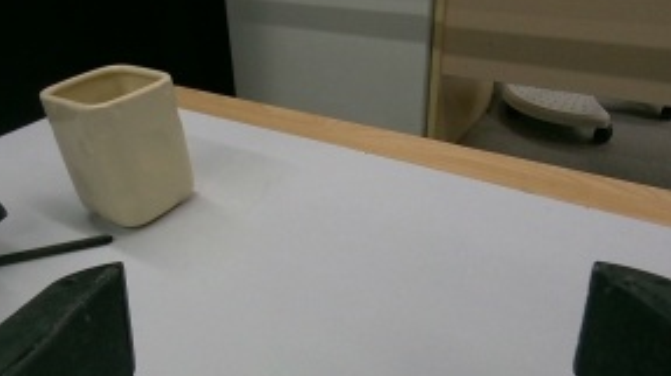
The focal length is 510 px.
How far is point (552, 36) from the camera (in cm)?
128.8
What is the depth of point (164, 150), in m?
0.40
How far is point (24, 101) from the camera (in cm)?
116.0
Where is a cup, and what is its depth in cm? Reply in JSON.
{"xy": [118, 148], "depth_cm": 37.0}
